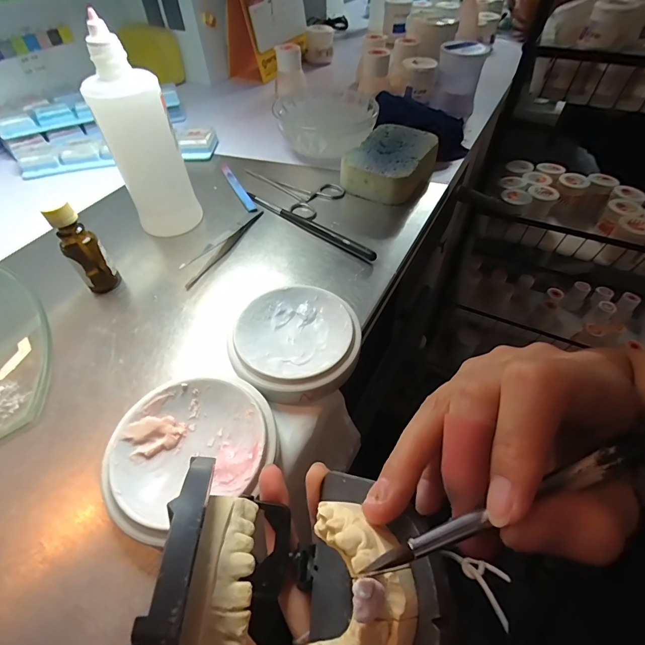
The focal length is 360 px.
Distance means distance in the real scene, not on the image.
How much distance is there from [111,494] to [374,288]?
0.23 meters

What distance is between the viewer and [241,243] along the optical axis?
13.36 inches

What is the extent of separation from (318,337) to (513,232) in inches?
23.91

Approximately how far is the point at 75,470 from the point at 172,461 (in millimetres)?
61

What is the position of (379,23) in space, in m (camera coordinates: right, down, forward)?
(0.132, -0.695, 0.844)

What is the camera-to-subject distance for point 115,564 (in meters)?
0.18

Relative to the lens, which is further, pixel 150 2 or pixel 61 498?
pixel 150 2

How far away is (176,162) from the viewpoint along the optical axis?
321 millimetres

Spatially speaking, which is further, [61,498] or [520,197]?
[520,197]

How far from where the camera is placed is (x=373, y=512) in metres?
0.12

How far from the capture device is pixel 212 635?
0.09 meters

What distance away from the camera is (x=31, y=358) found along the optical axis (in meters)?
0.26

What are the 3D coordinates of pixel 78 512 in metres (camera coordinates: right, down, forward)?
(-0.131, 0.102, 0.194)

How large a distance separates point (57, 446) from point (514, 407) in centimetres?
24.9

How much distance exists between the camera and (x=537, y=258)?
93.0cm

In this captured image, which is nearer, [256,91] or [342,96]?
[342,96]

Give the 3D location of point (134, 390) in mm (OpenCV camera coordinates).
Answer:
(-126, 45, 242)

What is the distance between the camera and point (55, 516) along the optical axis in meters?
0.19

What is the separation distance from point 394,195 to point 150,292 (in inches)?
9.98

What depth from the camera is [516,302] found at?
3.015 ft

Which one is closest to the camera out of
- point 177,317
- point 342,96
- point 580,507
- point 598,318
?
point 580,507

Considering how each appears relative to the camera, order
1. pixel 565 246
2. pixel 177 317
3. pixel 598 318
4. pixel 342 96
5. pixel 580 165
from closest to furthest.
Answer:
pixel 177 317, pixel 342 96, pixel 565 246, pixel 598 318, pixel 580 165

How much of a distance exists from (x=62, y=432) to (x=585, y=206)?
91.9 cm
